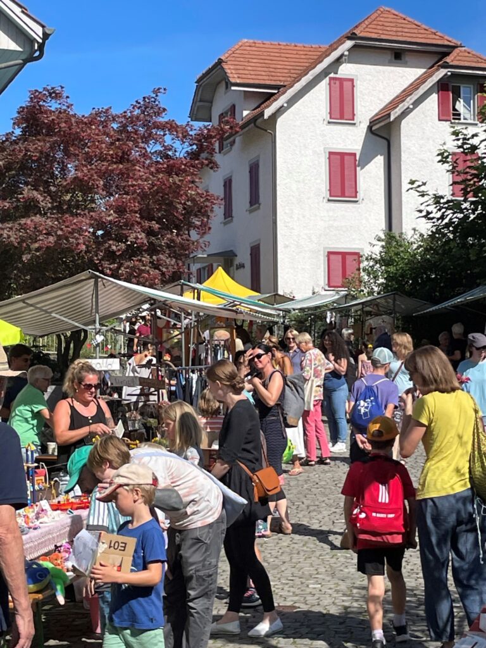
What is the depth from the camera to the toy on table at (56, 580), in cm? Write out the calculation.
Opposite edges: (40, 560), (62, 605)
Physical size across the line of sight ≈ 29.9 cm
Size in pixels = √((62 - 40)² + (605 - 560)²) = 50 px
Focal length ≈ 960 px
Distance = focal length · physical size / size in pixels = 960 · 29.9 / 50 = 574.1 cm
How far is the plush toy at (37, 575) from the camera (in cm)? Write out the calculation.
Opposite edges: (33, 560), (33, 593)
Physical size across the line of sight ≈ 18.9 cm
Size in pixels = 593 - 560 = 33 px
Distance = focal length · physical size / size in pixels = 960 · 18.9 / 33 = 549.8 cm
